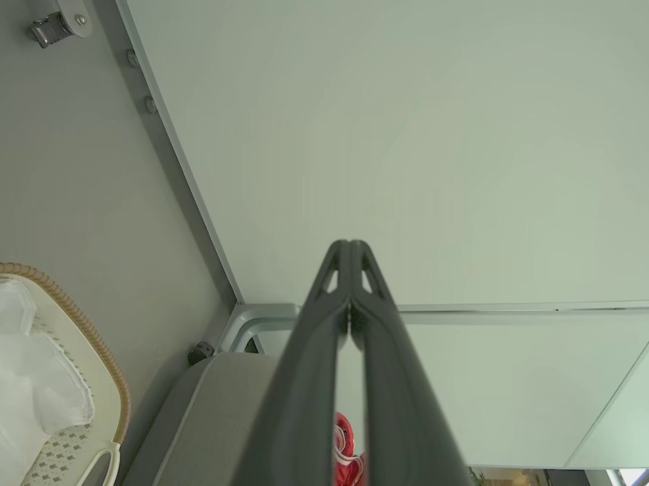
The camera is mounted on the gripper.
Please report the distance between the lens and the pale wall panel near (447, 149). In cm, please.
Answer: 64.7 cm
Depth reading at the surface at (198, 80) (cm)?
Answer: 63.5 cm
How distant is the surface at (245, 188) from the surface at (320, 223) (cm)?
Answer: 18.8 cm
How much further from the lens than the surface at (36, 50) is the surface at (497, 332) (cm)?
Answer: 31.9 cm
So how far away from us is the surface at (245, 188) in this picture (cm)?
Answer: 74.5 cm
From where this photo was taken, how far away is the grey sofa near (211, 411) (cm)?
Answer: 65.8 cm
